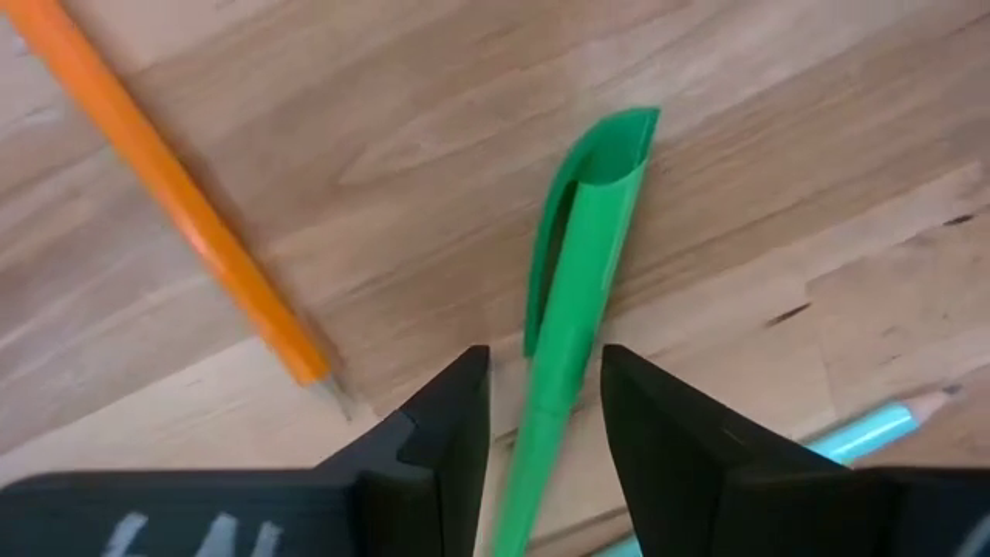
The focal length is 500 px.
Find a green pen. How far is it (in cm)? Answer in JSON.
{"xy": [599, 175], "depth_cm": 9.2}
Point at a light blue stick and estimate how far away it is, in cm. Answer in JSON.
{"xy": [888, 423], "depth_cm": 12.5}
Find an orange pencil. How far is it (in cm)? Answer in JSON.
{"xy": [47, 28], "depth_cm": 8.2}
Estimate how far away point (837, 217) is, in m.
0.107
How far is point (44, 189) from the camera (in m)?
0.096
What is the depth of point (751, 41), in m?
0.092
